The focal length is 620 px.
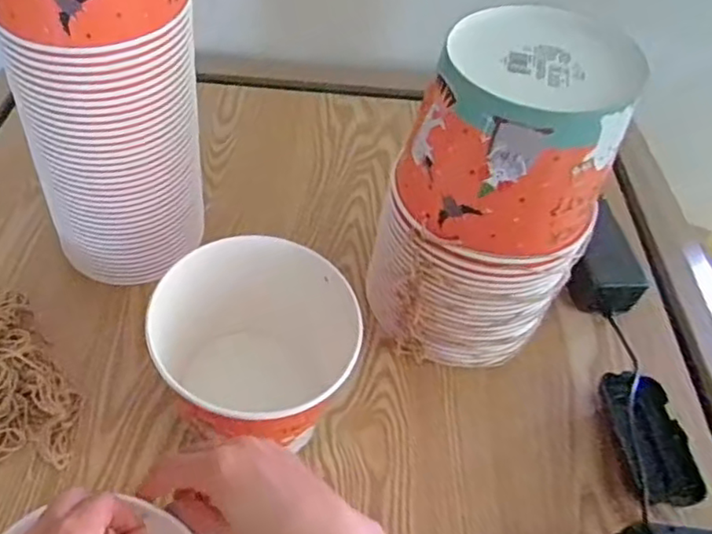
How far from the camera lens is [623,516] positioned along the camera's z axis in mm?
560

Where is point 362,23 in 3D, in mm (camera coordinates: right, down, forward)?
(5, -316, 793)

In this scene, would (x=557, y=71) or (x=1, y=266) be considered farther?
(x=1, y=266)

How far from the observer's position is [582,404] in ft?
2.01

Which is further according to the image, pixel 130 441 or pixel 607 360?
pixel 607 360

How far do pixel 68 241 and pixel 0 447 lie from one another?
206 millimetres

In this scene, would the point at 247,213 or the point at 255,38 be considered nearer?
the point at 247,213

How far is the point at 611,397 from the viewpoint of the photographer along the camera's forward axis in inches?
24.05

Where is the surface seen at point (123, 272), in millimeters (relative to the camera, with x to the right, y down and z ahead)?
(-240, 6, 603)

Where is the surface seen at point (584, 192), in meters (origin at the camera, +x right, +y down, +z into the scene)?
(0.155, -0.056, 0.480)

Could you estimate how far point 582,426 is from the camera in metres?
0.60

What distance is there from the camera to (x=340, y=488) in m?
0.54

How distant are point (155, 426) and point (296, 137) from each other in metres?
0.42

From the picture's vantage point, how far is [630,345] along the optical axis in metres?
0.65

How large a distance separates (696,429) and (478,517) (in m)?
0.21

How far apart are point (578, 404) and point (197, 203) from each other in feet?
1.32

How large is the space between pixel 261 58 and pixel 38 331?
0.48m

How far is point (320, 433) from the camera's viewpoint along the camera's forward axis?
56.3 centimetres

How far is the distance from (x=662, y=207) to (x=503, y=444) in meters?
0.38

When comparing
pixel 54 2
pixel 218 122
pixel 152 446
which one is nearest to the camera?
pixel 54 2

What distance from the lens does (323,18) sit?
793 millimetres

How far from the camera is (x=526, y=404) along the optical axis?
0.61 m

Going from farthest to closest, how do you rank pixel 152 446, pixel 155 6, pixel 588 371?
pixel 588 371 > pixel 152 446 > pixel 155 6
